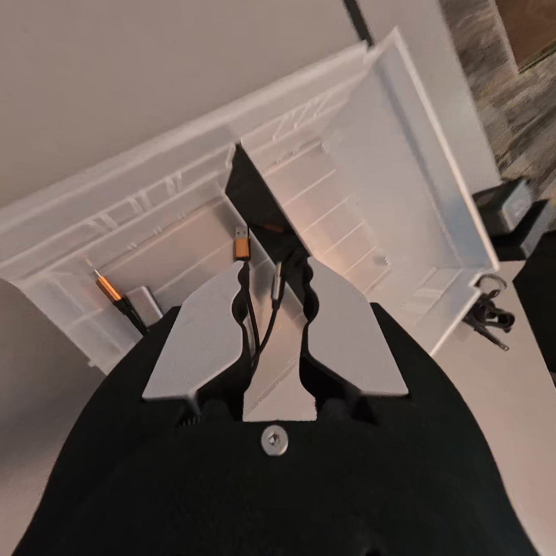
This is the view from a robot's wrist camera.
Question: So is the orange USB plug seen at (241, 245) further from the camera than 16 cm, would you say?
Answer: Yes.

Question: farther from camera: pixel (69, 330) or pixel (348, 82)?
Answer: Pixel (348, 82).

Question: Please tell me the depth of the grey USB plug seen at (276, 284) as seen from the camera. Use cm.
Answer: 19.7 cm.

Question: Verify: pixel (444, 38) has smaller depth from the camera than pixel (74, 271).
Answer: No.

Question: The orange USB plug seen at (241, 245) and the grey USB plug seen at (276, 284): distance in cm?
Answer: 5.2 cm.

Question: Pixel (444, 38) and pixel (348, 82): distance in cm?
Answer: 31.8 cm.

